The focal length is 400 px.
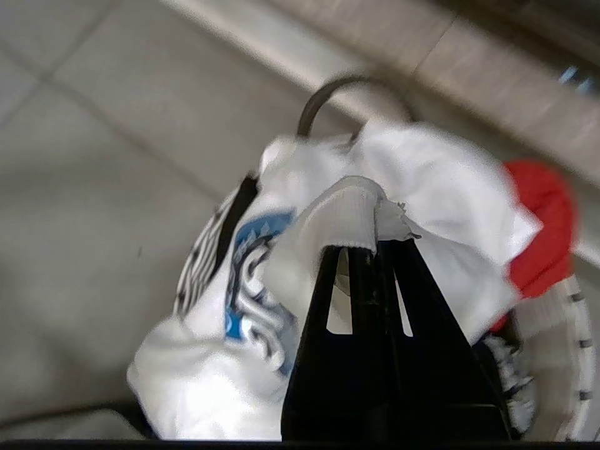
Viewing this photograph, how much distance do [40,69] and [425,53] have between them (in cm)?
80.3

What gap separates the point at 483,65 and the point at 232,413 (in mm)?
442

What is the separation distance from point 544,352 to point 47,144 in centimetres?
90.5

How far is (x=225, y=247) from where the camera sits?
38.5cm

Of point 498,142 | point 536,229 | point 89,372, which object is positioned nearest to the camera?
point 536,229

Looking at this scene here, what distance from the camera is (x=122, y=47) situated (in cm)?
86.1

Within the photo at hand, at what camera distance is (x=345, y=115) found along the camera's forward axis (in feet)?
2.298

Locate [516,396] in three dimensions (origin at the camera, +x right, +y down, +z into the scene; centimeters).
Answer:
(20.5, 16.2, 36.9)

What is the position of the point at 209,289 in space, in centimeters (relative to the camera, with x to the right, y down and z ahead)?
(-7.4, 5.3, 34.6)

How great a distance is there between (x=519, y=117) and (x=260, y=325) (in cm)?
36.1

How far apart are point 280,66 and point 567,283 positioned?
1.907 feet

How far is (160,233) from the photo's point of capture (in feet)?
2.488

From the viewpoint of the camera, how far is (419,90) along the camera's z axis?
1.593 feet

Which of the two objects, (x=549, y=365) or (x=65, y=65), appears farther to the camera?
(x=65, y=65)

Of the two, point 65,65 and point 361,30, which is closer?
point 361,30

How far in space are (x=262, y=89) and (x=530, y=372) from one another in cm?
65.1

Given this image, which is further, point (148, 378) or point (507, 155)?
point (507, 155)

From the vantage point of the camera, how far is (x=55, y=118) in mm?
850

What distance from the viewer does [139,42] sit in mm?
858

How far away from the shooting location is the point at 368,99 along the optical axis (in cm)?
63.1

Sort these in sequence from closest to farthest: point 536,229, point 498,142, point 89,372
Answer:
point 536,229 < point 498,142 < point 89,372

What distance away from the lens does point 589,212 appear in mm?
501

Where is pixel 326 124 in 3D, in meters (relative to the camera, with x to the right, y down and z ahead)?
(0.050, -0.188, 0.756)
